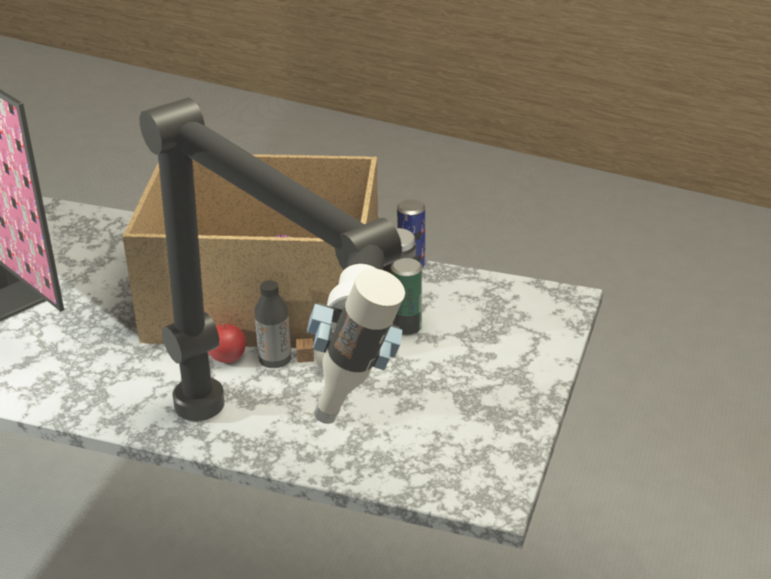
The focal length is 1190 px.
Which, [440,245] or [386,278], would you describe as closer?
[386,278]

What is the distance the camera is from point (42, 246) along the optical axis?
6.352ft

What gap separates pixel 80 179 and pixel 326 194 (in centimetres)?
258.1

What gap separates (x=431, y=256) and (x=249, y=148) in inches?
42.54

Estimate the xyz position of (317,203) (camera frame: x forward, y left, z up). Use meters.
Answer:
(1.600, 0.091, 0.115)

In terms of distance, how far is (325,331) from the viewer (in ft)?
4.760

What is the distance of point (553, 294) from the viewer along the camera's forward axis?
2.206 meters

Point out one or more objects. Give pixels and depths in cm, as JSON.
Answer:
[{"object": "bottle", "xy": [358, 338], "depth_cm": 139.4}]

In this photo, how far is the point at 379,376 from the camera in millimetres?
2010

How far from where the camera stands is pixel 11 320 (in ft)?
7.091

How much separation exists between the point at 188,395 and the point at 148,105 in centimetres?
342.4

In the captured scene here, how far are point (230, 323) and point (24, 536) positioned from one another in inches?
50.59

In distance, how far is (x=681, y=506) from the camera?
3.071m

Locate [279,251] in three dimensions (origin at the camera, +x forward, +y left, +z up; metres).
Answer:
(1.970, 0.175, 0.063)

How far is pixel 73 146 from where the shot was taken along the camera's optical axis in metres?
4.814

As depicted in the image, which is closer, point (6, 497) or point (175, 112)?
point (175, 112)

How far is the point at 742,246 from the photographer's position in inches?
161.76

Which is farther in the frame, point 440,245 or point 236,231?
point 440,245
